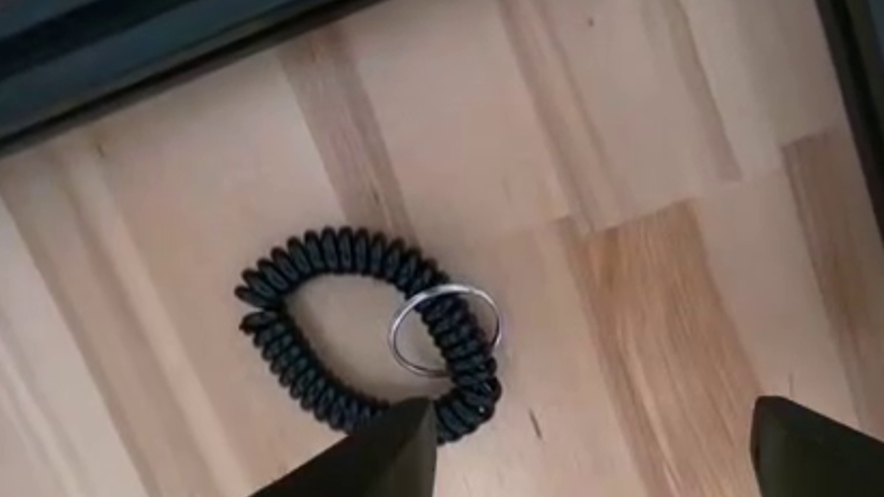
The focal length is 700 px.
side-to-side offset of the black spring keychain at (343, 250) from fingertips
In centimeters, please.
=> 5.2 cm left, roughly.
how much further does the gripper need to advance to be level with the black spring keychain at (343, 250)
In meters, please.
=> Roughly 0.047 m.
